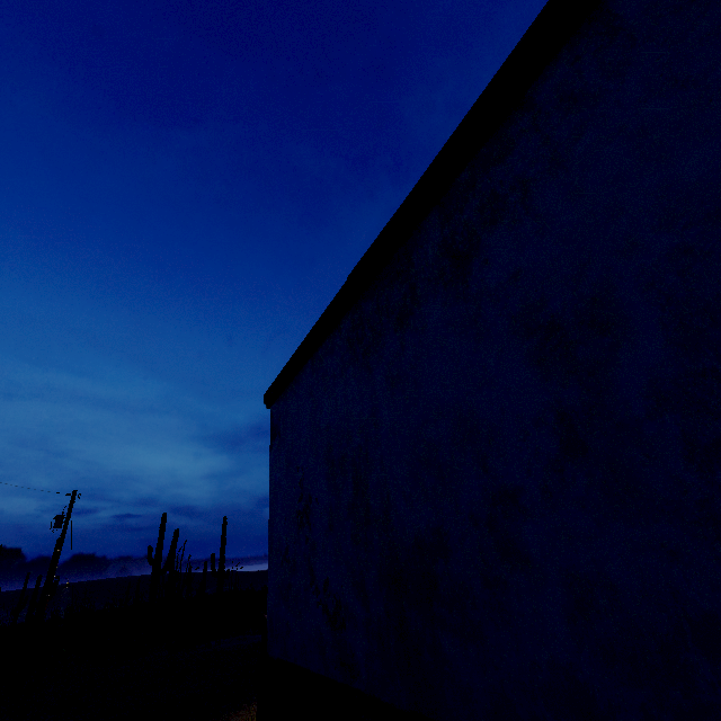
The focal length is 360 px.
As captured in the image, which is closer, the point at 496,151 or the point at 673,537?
the point at 673,537

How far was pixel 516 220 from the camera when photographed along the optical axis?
2084mm

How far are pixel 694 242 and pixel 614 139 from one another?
671mm

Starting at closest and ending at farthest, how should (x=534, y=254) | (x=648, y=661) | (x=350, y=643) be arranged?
(x=648, y=661) → (x=534, y=254) → (x=350, y=643)

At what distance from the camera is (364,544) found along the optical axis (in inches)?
114

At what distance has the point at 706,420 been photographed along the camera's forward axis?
1229mm

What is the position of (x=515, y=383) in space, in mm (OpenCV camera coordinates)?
(822, 123, 1913)

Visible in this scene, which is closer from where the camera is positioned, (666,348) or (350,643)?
(666,348)

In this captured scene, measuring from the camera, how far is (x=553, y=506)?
1.63 m

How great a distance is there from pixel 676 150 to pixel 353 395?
270 cm

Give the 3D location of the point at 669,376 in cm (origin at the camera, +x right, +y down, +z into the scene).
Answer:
(115, 6, 134)

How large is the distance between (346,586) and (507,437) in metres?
2.07

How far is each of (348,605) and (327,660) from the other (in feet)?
2.05

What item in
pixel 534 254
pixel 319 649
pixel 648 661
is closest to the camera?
pixel 648 661

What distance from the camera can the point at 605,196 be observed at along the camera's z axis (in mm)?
1656

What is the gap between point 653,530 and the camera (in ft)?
4.29

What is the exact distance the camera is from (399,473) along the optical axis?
265 centimetres

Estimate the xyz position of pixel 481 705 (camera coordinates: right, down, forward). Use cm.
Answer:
(60, 171, 178)

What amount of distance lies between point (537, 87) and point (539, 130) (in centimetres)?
29

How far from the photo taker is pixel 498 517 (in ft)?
6.14

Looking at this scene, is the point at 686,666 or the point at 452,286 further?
the point at 452,286

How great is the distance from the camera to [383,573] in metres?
2.62

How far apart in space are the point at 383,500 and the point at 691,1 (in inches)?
122
